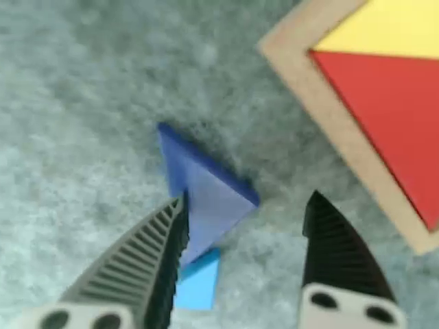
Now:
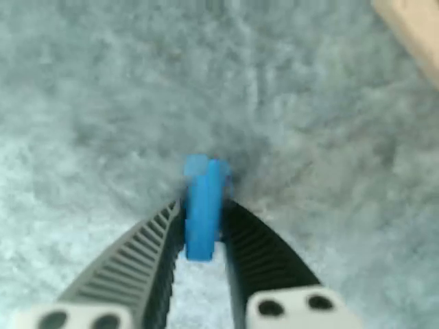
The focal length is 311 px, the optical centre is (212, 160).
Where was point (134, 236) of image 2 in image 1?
on the gripper
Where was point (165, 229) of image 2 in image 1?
on the gripper
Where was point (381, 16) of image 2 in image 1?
[341, 157]
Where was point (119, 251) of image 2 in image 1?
on the gripper
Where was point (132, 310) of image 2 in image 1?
on the gripper
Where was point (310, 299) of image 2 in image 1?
on the gripper
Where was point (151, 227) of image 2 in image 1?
on the gripper
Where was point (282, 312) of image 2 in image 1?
on the gripper
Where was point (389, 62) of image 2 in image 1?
[343, 187]
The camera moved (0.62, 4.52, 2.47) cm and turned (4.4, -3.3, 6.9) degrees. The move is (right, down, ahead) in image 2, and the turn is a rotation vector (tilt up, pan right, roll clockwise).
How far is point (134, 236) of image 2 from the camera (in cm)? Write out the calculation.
Same point in image 1: it moves with the camera, so can't triangulate
Depth by eye ≈ 9.8 cm
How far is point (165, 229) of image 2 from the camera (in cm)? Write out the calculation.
Same point in image 1: it moves with the camera, so can't triangulate
Depth by eye ≈ 10.0 cm
